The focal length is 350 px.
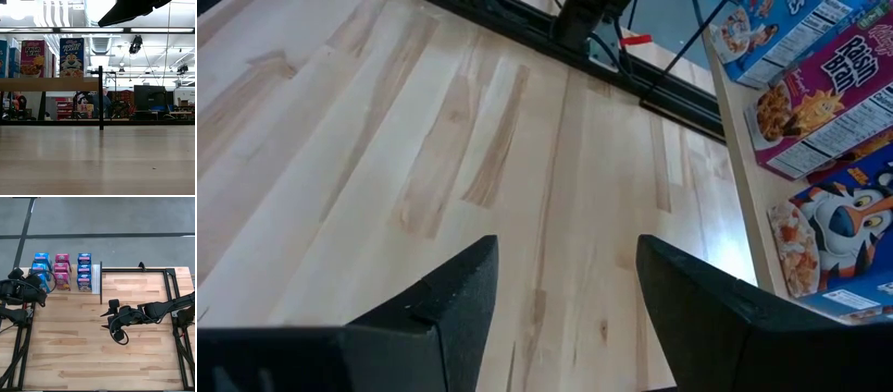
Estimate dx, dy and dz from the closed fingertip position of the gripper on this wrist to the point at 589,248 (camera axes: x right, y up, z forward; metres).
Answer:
(0.038, -0.041, 0.262)

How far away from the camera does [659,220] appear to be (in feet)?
1.427

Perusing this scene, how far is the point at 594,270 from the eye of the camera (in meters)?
0.360

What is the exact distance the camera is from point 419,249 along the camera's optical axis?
30.1 centimetres

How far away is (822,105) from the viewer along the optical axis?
266mm

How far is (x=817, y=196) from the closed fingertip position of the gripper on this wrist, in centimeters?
21.9

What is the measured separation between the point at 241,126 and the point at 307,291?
15.8 cm

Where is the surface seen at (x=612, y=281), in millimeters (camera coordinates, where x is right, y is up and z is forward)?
(72, -92, 362)

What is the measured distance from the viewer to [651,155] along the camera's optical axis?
494 mm

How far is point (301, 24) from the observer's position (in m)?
0.374

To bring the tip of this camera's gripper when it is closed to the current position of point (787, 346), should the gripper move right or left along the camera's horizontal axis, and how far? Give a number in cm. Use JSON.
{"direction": "right", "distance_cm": 2.5}

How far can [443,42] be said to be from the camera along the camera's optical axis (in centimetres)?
44.8

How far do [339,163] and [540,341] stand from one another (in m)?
0.236

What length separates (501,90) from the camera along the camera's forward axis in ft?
1.457

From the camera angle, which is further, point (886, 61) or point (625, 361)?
point (625, 361)

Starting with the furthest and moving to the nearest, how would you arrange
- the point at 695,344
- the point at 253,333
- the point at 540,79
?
the point at 540,79, the point at 695,344, the point at 253,333

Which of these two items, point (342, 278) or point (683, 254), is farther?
point (342, 278)

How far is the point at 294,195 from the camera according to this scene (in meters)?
0.283

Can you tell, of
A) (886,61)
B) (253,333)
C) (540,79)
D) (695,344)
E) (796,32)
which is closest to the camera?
(253,333)

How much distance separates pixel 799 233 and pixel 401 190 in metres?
0.319

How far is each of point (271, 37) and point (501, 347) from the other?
37.5 cm

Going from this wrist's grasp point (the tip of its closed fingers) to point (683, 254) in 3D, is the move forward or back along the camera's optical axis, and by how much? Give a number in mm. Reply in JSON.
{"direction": "back", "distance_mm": 20}

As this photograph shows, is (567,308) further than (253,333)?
Yes

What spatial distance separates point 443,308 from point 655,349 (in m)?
0.334

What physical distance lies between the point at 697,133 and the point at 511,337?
1.479ft

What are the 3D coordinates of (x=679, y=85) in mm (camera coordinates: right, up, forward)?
(230, 179, 590)

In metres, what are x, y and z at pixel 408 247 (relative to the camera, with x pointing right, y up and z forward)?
(-0.114, -0.047, 0.298)
